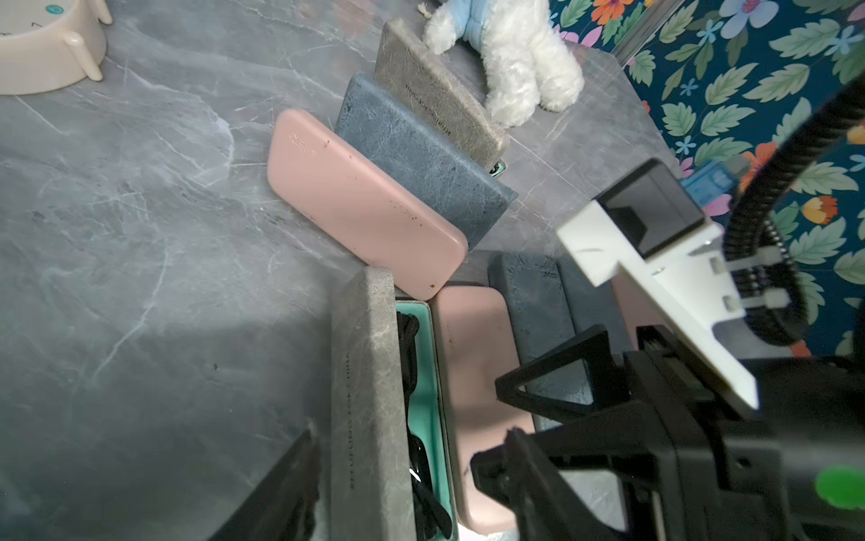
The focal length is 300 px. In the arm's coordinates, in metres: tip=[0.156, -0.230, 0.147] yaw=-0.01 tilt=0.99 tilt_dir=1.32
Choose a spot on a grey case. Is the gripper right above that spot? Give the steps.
Grey case: pixel (412, 74)
Where the gripper would land: (375, 442)
Offset right in the image ≈ 0.019 m
Offset up in the image ≈ 0.295 m
Image right, in the arm's axes = (cos(yaw), sin(yaw)) = (cos(-0.01), sin(-0.01)) = (1.000, -0.010)
Image up, in the arm's axes = (-sin(yaw), cos(yaw)) = (0.010, 1.000)
Move = offset right × image right + offset up × image up = 0.019 × (1.000, -0.010) + 0.295 × (0.010, 1.000) = (0.022, 0.295) m
Goal = tip + move = (0.156, -0.230) + (0.022, 0.295) = (0.178, 0.065) m
Length of the move = √(0.022² + 0.295²) = 0.296 m
Lined up (within 0.02 m)? 0.296 ≥ 0.02, so no
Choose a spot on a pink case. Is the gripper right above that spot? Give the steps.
Pink case: pixel (322, 177)
Where the gripper would land: (375, 442)
Offset right in the image ≈ -0.046 m
Offset up in the image ≈ 0.163 m
Image right, in the arm's axes = (cos(yaw), sin(yaw)) = (cos(-0.01), sin(-0.01)) = (1.000, -0.010)
Image up, in the arm's axes = (-sin(yaw), cos(yaw)) = (0.010, 1.000)
Move = offset right × image right + offset up × image up = -0.046 × (1.000, -0.010) + 0.163 × (0.010, 1.000) = (-0.044, 0.163) m
Goal = tip + move = (0.156, -0.230) + (-0.044, 0.163) = (0.112, -0.067) m
Length of the move = √((-0.044)² + 0.163²) = 0.169 m
Lined up (within 0.02 m)? 0.169 ≥ 0.02, so no
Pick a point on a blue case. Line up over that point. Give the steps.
Blue case: pixel (412, 153)
Where the gripper would land: (375, 442)
Offset right in the image ≈ 0.021 m
Offset up in the image ≈ 0.200 m
Image right, in the arm's axes = (cos(yaw), sin(yaw)) = (cos(-0.01), sin(-0.01)) = (1.000, -0.010)
Image up, in the arm's axes = (-sin(yaw), cos(yaw)) = (0.010, 1.000)
Move = offset right × image right + offset up × image up = 0.021 × (1.000, -0.010) + 0.200 × (0.010, 1.000) = (0.023, 0.200) m
Goal = tip + move = (0.156, -0.230) + (0.023, 0.200) = (0.179, -0.030) m
Length of the move = √(0.023² + 0.200²) = 0.201 m
Lined up before the move (within 0.02 m)? 0.201 ≥ 0.02, so no
